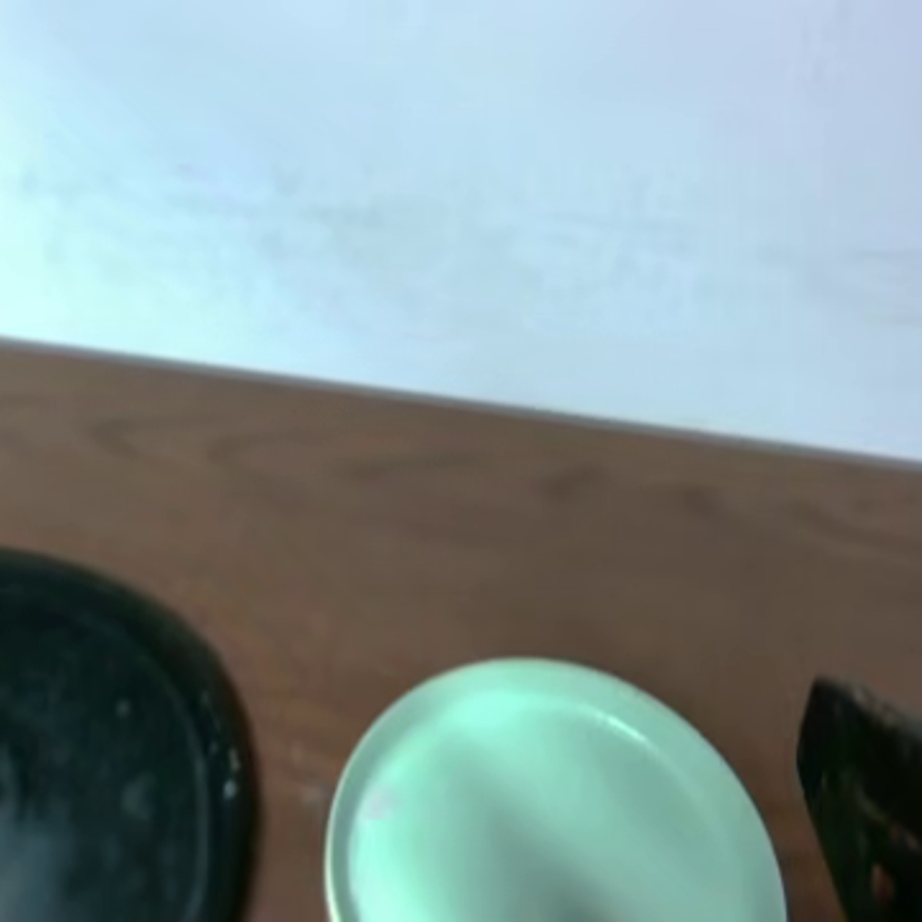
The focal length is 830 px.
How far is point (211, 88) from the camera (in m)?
0.56
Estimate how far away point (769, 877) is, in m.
0.34
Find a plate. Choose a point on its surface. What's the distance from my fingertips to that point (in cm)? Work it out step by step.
Where the fingertips would meet: at (362, 763), depth ≈ 9.5 cm
Plate: at (539, 784), depth ≈ 38.8 cm
Ahead = object depth - fingertip depth = 38.8 - 9.5 = 29.3 cm
Right of the fingertips ≈ 8.2 cm
Down from the fingertips ≈ 11.8 cm
Distance = √(ahead² + right² + down²) = √(29.3² + 8.2² + 11.8²) = 32.6 cm
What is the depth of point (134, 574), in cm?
50.6
